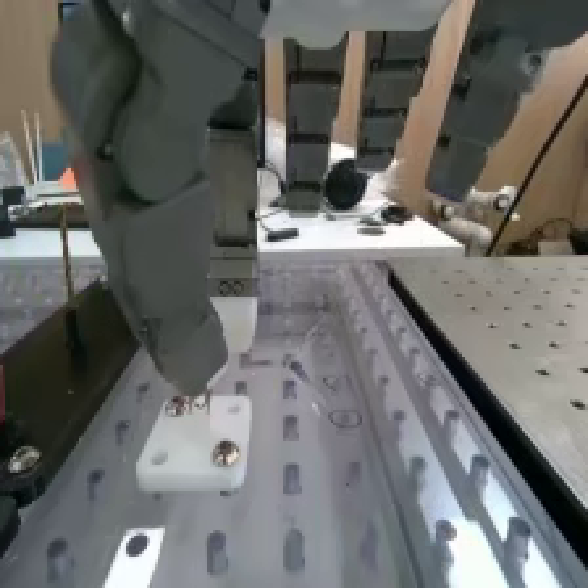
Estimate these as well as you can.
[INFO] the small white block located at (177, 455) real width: 4 centimeters.
